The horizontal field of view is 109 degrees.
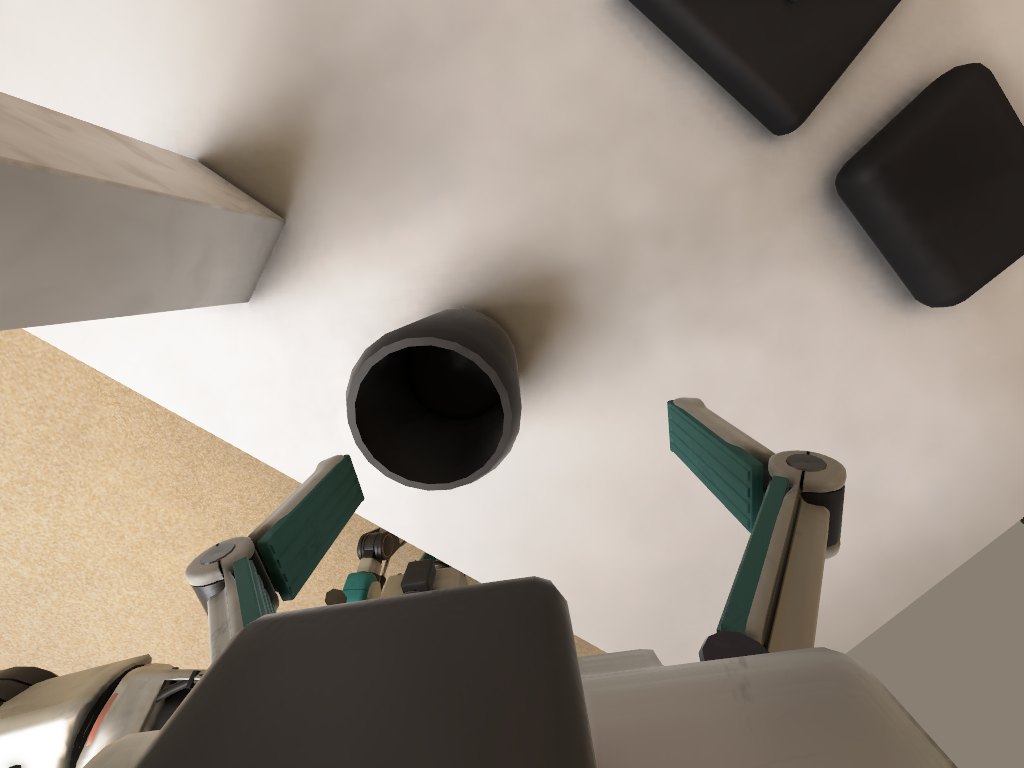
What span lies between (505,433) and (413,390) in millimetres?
115

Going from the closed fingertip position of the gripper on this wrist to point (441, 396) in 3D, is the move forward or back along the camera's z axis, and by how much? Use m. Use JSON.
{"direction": "forward", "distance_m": 0.109}

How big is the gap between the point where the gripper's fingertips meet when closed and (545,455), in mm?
151

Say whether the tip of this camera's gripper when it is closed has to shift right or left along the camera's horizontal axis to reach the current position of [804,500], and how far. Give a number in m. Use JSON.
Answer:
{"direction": "right", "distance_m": 0.079}

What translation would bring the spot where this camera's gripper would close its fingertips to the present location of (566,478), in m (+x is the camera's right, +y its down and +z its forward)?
(0.049, 0.051, 0.151)

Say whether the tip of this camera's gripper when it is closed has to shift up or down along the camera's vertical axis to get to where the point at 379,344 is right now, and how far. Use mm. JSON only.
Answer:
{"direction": "up", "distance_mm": 50}

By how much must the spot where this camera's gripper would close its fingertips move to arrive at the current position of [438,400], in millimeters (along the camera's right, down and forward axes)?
(-54, -18, 110)

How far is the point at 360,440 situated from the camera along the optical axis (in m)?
0.192

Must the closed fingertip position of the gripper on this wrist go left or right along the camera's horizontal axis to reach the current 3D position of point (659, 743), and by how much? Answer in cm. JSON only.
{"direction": "right", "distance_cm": 1.6}

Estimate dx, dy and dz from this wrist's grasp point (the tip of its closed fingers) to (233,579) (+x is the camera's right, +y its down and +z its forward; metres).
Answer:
(-0.075, 0.023, -0.069)

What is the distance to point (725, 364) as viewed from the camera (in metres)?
0.290

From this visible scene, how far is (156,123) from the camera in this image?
0.246 meters

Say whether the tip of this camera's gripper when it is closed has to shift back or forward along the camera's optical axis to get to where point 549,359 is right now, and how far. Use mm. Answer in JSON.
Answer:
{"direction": "forward", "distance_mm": 121}

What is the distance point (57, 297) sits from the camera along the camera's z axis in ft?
0.514

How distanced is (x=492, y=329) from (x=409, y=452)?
0.092m

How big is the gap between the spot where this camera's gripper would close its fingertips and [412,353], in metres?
0.134

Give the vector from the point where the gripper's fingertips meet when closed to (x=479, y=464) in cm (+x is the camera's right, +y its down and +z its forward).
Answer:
(-1.6, 1.3, 3.1)

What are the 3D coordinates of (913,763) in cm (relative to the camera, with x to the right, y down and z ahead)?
(3.5, 3.4, 3.3)

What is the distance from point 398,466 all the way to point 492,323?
0.116 metres

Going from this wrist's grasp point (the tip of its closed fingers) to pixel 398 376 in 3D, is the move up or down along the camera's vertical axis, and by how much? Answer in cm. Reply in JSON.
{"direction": "up", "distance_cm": 3.6}
